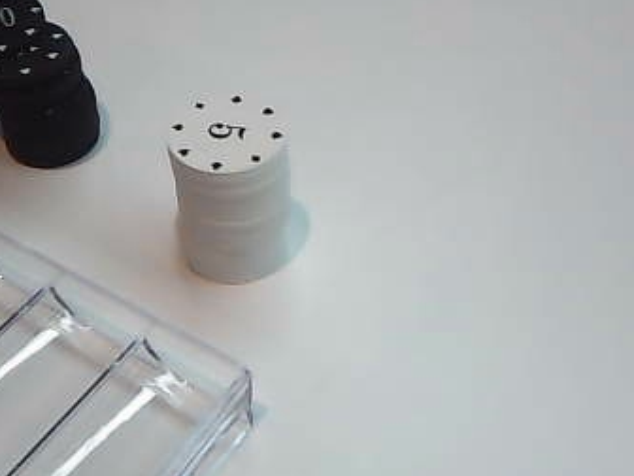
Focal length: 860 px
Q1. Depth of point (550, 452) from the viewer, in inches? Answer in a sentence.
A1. Seen from the camera, point (550, 452) lies at a depth of 10.1 in.

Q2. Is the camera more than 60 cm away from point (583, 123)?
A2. No.

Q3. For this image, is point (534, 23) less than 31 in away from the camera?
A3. Yes.

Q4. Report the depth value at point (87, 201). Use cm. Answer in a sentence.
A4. Point (87, 201) is at a depth of 33.3 cm.

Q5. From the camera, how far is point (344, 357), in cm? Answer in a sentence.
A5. From the lens, point (344, 357) is about 28.1 cm away.

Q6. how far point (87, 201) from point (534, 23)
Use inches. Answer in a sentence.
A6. Measured in 3D, the distance from point (87, 201) to point (534, 23) is 8.8 in.

